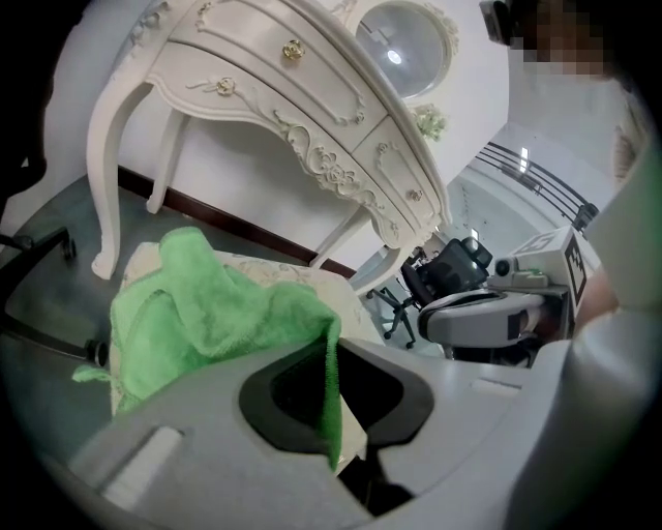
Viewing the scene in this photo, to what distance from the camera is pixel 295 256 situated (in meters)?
1.016

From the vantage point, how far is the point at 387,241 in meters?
0.493

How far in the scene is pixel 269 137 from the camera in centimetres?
51.8

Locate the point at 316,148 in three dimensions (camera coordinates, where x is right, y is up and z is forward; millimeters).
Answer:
(-25, 216, 256)

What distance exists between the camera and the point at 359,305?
0.920ft

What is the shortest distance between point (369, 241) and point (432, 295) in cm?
88.7

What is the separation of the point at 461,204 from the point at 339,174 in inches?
195.59

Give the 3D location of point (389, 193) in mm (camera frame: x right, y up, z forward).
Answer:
(158, 183, 375)

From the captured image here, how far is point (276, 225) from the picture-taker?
83.5 centimetres

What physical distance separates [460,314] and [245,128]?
804 millimetres

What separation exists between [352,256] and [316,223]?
1.437 ft

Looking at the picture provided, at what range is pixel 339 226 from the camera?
95.2 centimetres

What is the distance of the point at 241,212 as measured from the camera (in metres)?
0.714

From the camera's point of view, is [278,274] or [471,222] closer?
[278,274]

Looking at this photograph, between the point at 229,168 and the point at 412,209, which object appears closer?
the point at 412,209

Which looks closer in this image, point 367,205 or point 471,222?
point 367,205

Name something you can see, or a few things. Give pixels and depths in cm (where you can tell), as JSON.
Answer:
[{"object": "cloth", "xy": [206, 310]}, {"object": "seat", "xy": [286, 274], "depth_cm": 20.2}]

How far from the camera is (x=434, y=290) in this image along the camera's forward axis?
4.445 ft
